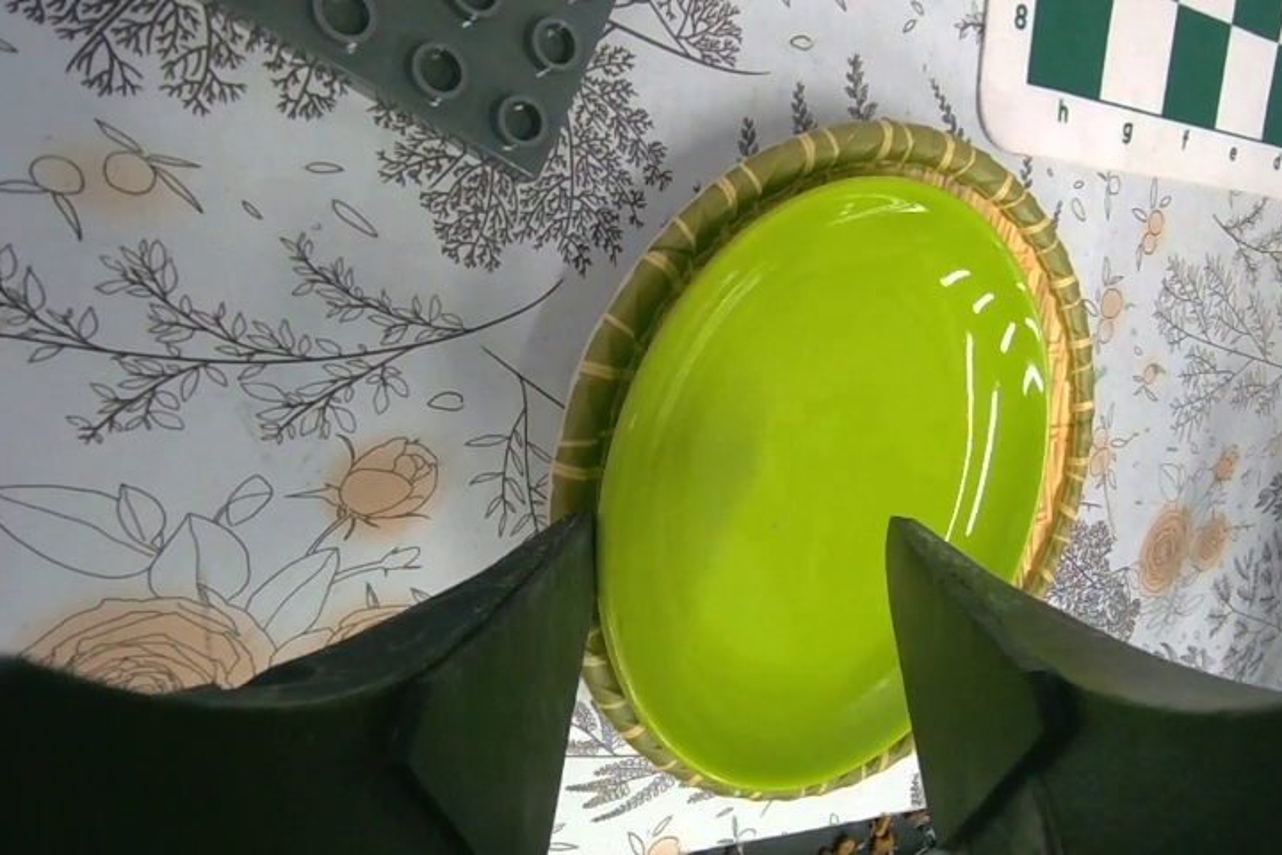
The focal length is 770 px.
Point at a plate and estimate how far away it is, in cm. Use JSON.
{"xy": [834, 408], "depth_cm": 19.3}
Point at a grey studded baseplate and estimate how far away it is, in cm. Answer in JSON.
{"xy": [472, 63], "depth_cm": 13.9}
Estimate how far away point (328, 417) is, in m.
0.147
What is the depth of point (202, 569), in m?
0.140
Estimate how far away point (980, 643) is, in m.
0.091
